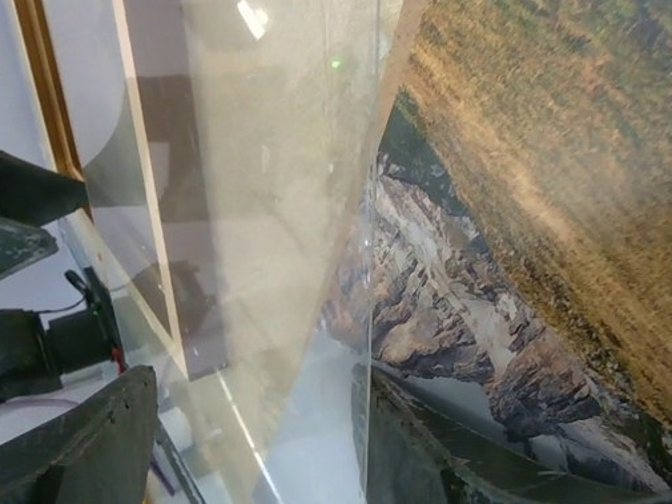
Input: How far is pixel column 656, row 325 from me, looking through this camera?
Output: 8.3 centimetres.
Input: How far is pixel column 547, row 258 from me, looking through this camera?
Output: 9.5 centimetres.
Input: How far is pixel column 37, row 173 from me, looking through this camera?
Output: 38.8 centimetres.
